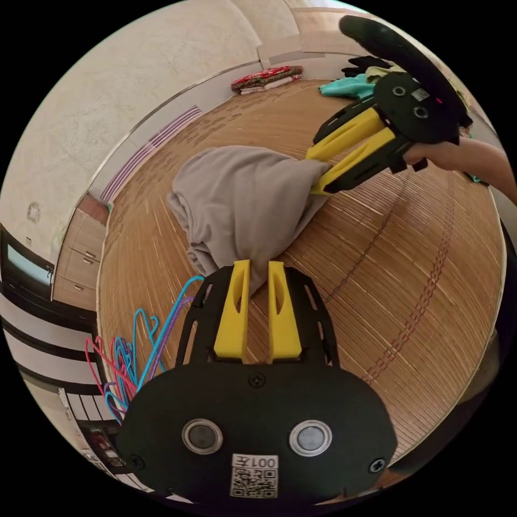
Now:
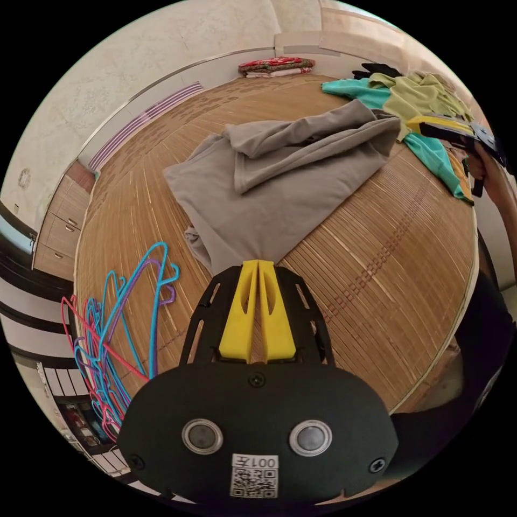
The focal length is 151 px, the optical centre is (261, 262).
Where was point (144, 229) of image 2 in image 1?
[172, 261]
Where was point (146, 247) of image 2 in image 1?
[179, 283]
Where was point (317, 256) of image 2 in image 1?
[386, 272]
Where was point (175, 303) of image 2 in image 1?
hidden
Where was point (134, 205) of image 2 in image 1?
[156, 236]
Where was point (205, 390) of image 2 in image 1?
on the gripper
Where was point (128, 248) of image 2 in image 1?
[157, 283]
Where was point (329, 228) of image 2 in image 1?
[391, 240]
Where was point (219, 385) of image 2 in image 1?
on the gripper
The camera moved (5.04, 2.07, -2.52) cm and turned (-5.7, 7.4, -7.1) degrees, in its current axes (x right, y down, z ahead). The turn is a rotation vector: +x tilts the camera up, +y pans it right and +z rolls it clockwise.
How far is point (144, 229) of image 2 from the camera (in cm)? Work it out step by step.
Same point in image 1: (172, 261)
Lens distortion: too large to triangulate
Estimated depth ≈ 26.3 cm
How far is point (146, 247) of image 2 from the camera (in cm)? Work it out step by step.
Same point in image 1: (179, 283)
Lens distortion: too large to triangulate
Estimated depth ≈ 24.3 cm
